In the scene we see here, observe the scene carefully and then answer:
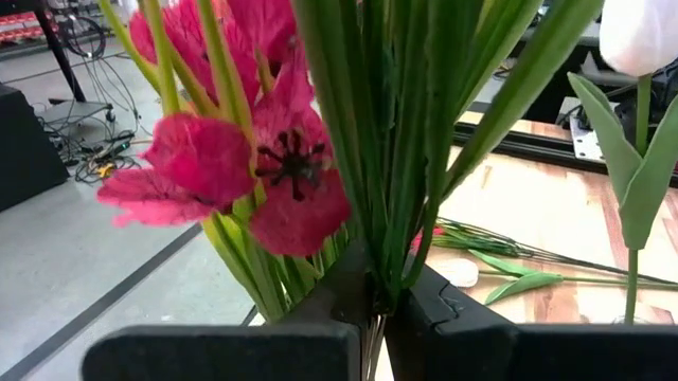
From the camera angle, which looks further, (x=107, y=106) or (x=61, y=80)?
(x=61, y=80)

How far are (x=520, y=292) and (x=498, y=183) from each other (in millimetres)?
222

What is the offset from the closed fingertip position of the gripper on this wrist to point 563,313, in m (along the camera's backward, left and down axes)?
(-0.255, -0.227, 0.110)

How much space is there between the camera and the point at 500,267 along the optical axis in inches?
15.78

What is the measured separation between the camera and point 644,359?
0.116 feet

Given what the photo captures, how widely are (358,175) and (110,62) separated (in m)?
4.755

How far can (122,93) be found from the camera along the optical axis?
3198 mm

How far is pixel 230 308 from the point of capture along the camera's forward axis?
52.07 inches

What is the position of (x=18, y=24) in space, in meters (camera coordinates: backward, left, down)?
(-3.776, 3.585, -1.873)

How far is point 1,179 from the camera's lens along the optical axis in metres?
1.799

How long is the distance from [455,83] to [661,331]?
0.046 metres

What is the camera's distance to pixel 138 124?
2670mm

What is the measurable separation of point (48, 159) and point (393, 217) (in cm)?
254.1

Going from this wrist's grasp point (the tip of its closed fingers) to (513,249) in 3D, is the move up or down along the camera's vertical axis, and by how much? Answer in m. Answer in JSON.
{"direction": "down", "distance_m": 0.051}

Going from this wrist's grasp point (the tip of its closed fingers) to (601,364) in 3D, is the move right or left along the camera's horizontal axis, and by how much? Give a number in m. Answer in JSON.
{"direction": "right", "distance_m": 0.017}

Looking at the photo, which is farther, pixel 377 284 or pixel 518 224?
pixel 518 224

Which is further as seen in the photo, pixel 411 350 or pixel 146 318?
pixel 146 318

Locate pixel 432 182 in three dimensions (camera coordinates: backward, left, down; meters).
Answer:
(-0.070, -0.018, -0.002)

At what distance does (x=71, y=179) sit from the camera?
2087 millimetres

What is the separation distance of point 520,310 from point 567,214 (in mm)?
209

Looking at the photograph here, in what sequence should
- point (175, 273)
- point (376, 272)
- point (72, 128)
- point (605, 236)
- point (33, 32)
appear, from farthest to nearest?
point (33, 32) → point (72, 128) → point (175, 273) → point (605, 236) → point (376, 272)

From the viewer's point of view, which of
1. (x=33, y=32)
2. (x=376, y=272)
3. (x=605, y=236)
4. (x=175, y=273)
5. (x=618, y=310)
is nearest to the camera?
(x=376, y=272)

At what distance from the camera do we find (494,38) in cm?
6.5

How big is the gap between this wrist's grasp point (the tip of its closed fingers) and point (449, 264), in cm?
33.3

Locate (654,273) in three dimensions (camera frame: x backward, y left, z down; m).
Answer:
(-0.406, -0.373, 0.096)

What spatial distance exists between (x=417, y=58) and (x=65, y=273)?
6.350ft

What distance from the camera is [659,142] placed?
0.532 feet
